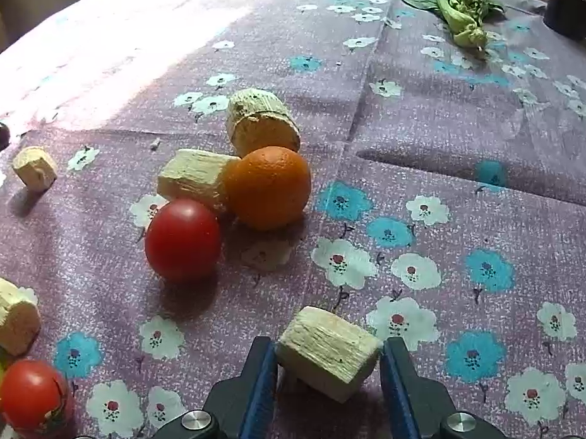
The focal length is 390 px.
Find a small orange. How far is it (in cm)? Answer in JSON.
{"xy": [269, 181], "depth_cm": 15.2}
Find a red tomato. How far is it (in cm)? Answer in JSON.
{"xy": [181, 238], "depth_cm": 14.0}
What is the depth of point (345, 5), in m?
0.343
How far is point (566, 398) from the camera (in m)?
0.122
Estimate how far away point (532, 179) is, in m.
0.190
